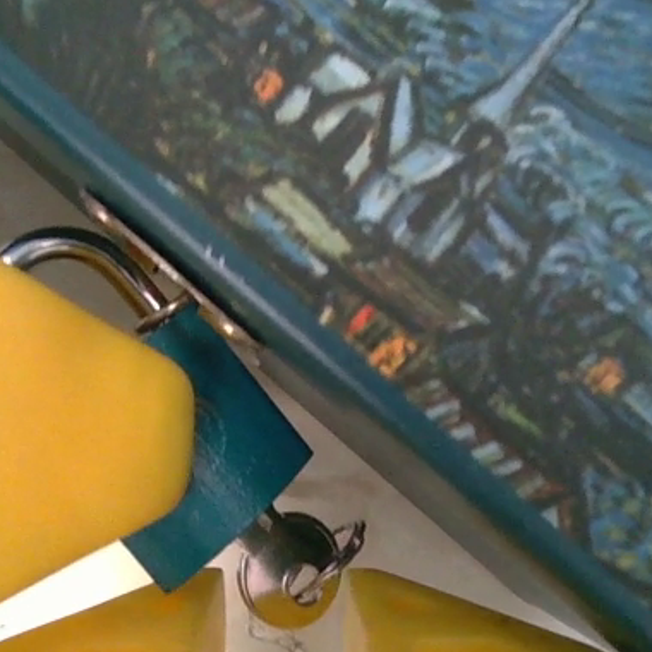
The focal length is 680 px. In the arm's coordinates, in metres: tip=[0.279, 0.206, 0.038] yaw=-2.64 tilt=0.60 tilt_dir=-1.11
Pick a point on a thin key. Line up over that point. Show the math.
Thin key: at (290, 568)
Spot straight below the gripper: (286, 602)
Gap right in the picture: about 0.001 m
Gap up in the picture: about 0.005 m
Picture right, in the arm's axes = (cos(yaw), sin(yaw)) = (cos(-2.64), sin(-2.64)) = (-0.877, -0.481)
Picture up, in the arm's axes = (-sin(yaw), cos(yaw)) = (0.481, -0.877)
Move = gap right * picture right + gap up * picture up = 0.001 * (-0.877, -0.481) + 0.005 * (0.481, -0.877) = (0.002, -0.005) m
Target = tip + move = (0.279, 0.206) + (0.002, -0.005) = (0.281, 0.201) m
Length of the move = sqrt(0.002^2 + (-0.005)^2) = 0.005 m
Lined up before the move (within 0.02 m)? 0.005 < 0.02, so yes
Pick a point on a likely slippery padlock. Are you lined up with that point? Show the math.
Likely slippery padlock: at (222, 462)
Spot straight below the gripper: (286, 602)
Gap right in the picture: about -0.008 m
Gap up in the picture: about 0.019 m
Picture right, in the arm's axes = (cos(yaw), sin(yaw)) = (cos(-2.64), sin(-2.64)) = (-0.877, -0.481)
Picture up, in the arm's axes = (-sin(yaw), cos(yaw)) = (0.481, -0.877)
Move = gap right * picture right + gap up * picture up = -0.008 * (-0.877, -0.481) + 0.019 * (0.481, -0.877) = (0.016, -0.013) m
Target = tip + move = (0.279, 0.206) + (0.016, -0.013) = (0.295, 0.193) m
Length of the move = sqrt(0.016^2 + (-0.013)^2) = 0.021 m
Lined up (within 0.02 m)? 0.021 >= 0.02, so no
